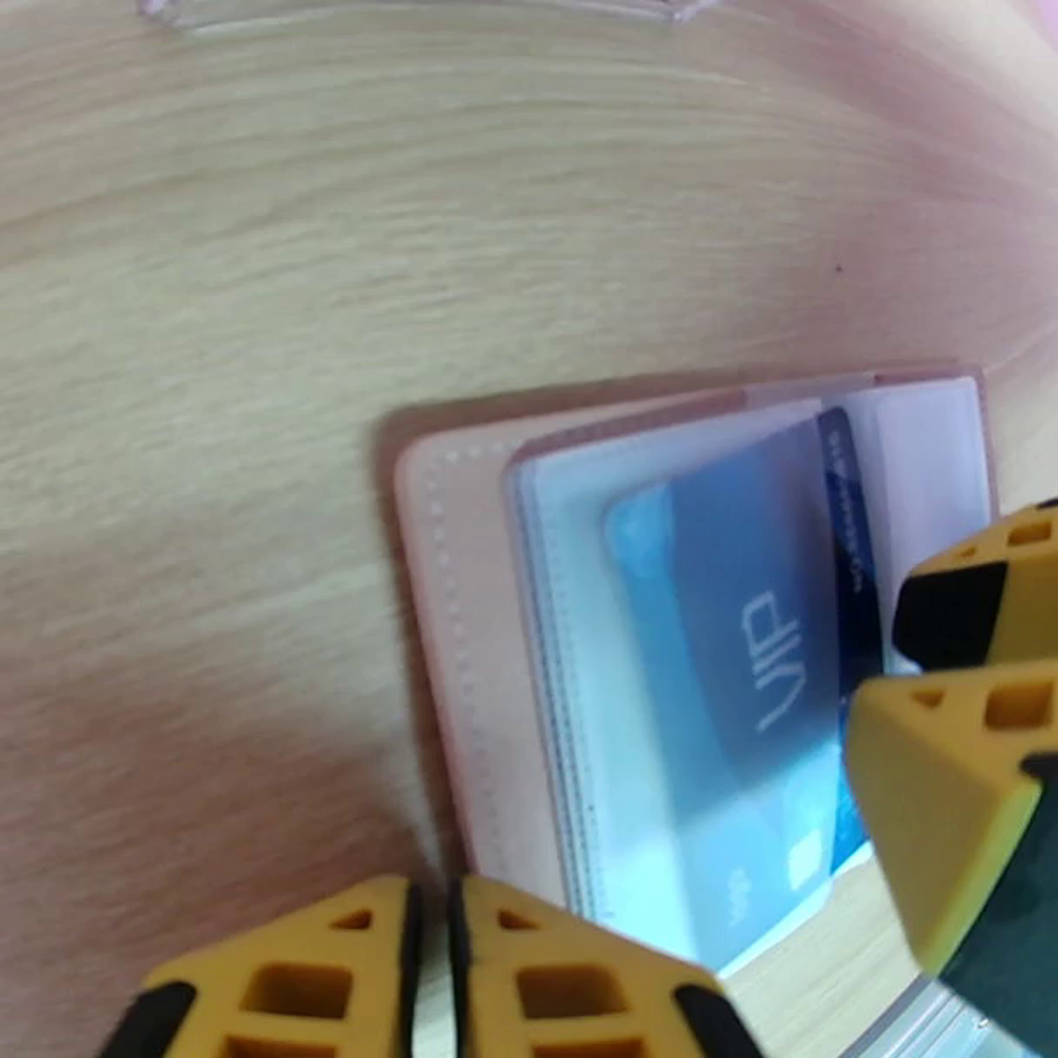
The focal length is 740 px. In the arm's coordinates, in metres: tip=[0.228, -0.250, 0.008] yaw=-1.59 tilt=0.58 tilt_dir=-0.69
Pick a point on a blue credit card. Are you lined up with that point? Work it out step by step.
Blue credit card: at (729, 564)
Spot straight below the gripper: (429, 890)
Error right in the image ≈ 0.041 m
Error up in the image ≈ 0.045 m
Image right, in the arm's axes = (cos(yaw), sin(yaw)) = (cos(-1.59), sin(-1.59)) = (-0.019, -1.000)
Image up, in the arm's axes = (-sin(yaw), cos(yaw)) = (1.000, -0.019)
Move = error right * image right + error up * image up = 0.041 * (-0.019, -1.000) + 0.045 * (1.000, -0.019) = (0.044, -0.042) m
New position = tip + move = (0.228, -0.250) + (0.044, -0.042) = (0.272, -0.292) m
Length of the move = sqrt(0.044^2 + (-0.042)^2) = 0.061 m
Lined up (within 0.02 m)? 0.061 >= 0.02, so no
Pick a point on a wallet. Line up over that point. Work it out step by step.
Wallet: at (580, 542)
Spot straight below the gripper: (429, 890)
Error right in the image ≈ 0.016 m
Error up in the image ≈ 0.048 m
Image right, in the arm's axes = (cos(yaw), sin(yaw)) = (cos(-1.59), sin(-1.59)) = (-0.019, -1.000)
Image up, in the arm's axes = (-sin(yaw), cos(yaw)) = (1.000, -0.019)
Move = error right * image right + error up * image up = 0.016 * (-0.019, -1.000) + 0.048 * (1.000, -0.019) = (0.048, -0.017) m
New position = tip + move = (0.228, -0.250) + (0.048, -0.017) = (0.276, -0.267) m
Length of the move = sqrt(0.048^2 + (-0.017)^2) = 0.051 m
Lined up to begin with (within 0.02 m)? 0.051 >= 0.02, so no
